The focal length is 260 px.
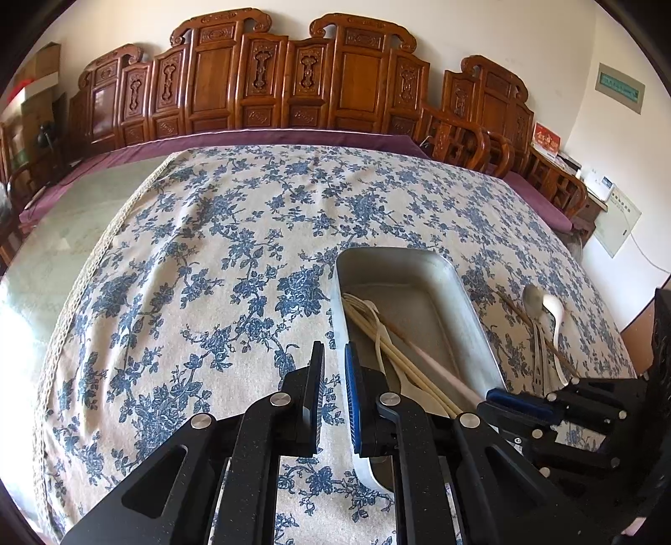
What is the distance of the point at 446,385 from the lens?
8.30 inches

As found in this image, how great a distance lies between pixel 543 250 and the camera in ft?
1.38

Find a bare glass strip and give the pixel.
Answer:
(50, 252)

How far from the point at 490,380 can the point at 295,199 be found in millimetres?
357

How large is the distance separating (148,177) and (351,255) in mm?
482

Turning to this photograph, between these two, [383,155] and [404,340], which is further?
[383,155]

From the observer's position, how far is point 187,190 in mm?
383

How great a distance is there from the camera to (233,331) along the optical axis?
227 mm

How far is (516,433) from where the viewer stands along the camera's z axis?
107mm

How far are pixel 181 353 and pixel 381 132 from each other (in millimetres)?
1280

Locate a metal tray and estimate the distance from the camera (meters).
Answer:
(457,285), 0.233 meters

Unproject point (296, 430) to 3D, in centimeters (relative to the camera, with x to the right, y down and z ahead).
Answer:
(-1.2, 4.5, 7.1)

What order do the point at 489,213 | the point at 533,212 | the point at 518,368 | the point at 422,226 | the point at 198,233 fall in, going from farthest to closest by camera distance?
1. the point at 533,212
2. the point at 489,213
3. the point at 422,226
4. the point at 198,233
5. the point at 518,368

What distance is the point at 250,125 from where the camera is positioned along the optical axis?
1011mm

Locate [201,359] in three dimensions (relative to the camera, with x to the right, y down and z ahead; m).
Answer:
(-0.120, 0.067, 0.202)

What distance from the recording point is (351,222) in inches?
14.12

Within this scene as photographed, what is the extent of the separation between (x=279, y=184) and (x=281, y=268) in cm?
20.4

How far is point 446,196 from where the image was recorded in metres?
0.48

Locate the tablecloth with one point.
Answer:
[210, 252]

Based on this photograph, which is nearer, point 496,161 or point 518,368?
point 518,368
